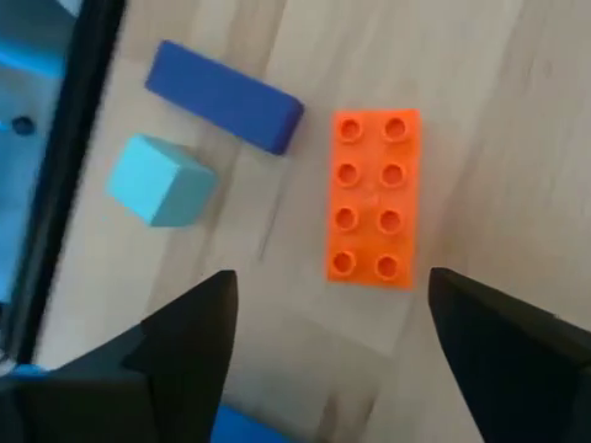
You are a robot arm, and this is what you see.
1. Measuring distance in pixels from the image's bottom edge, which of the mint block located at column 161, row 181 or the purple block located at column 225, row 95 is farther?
The purple block.
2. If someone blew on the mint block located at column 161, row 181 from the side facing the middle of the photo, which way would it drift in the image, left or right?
Left.
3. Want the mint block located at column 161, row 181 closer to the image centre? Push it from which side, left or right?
Left.
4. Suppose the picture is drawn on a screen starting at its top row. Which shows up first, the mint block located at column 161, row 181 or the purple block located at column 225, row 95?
The purple block.
